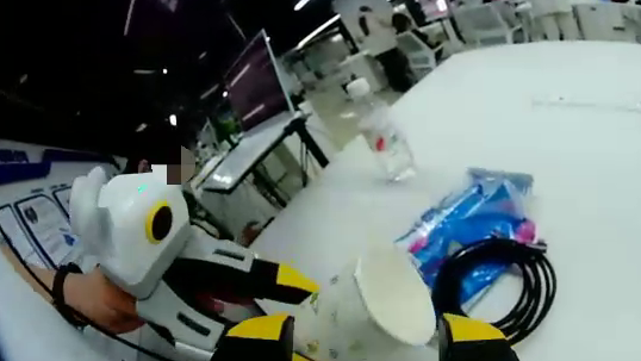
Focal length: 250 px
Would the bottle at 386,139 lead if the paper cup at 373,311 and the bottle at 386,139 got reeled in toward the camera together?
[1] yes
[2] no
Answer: 2
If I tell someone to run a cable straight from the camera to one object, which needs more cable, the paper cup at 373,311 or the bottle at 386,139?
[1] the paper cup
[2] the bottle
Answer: 2
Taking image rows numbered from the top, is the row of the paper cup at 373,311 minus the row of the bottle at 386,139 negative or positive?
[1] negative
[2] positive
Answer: 2
